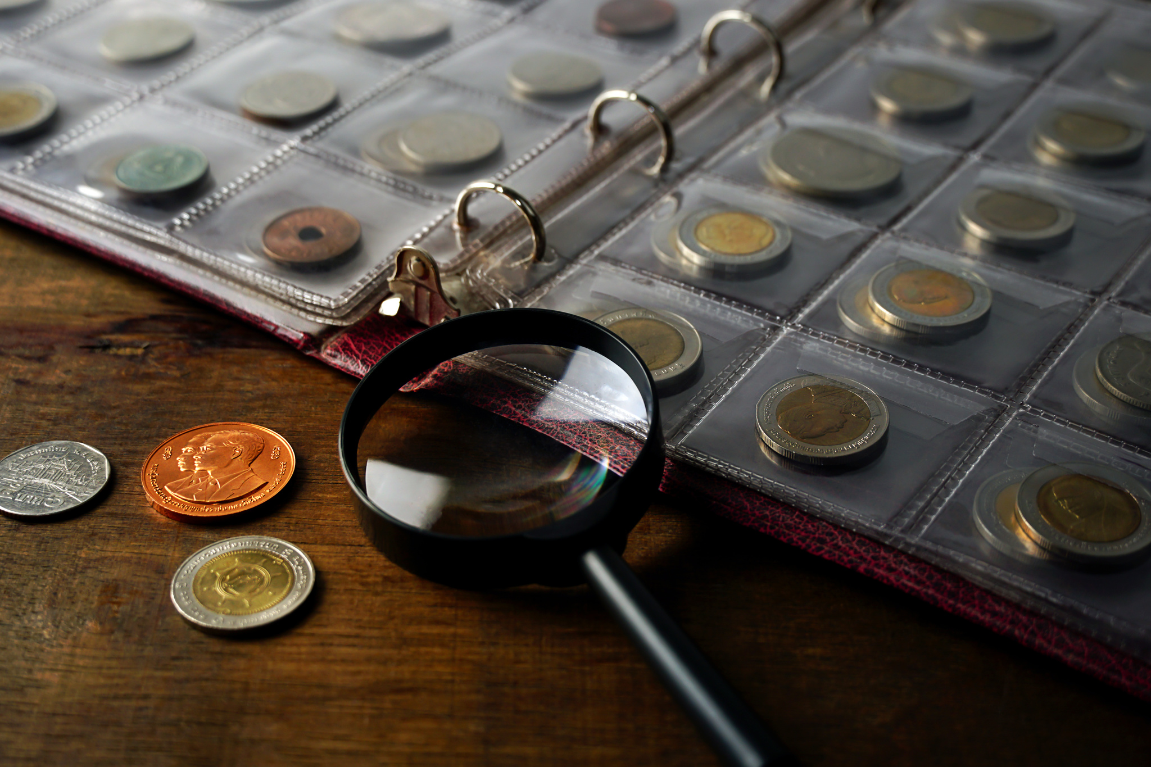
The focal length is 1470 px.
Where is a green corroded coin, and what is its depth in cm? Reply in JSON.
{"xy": [161, 169], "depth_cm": 34.8}
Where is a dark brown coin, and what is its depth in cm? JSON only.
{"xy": [311, 236], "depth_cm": 32.8}
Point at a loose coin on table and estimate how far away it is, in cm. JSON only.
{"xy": [217, 471], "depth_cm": 28.8}
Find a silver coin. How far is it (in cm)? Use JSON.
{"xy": [242, 583], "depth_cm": 26.9}
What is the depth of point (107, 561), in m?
0.274
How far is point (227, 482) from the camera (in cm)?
28.5
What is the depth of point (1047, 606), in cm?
25.2
